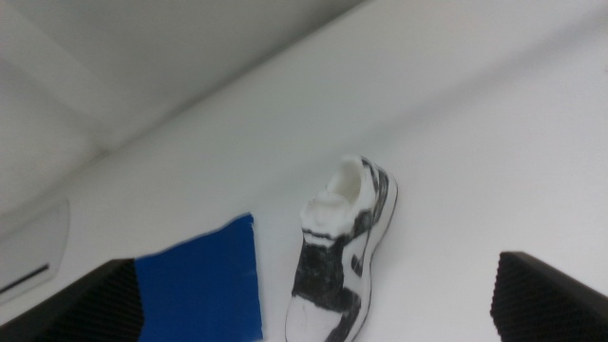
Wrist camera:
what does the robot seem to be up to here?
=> it seems to be getting ready to pick up or move a shoe.
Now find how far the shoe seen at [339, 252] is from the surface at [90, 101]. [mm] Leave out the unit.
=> 399
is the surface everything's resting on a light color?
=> yes, it's white
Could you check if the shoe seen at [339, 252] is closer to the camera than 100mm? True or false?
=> False.
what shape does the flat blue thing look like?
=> it looks like a square or rectangle with straight edges.
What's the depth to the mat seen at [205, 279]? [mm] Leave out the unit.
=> 421
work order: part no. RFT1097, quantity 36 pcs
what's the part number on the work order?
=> the part number is RFT1097.
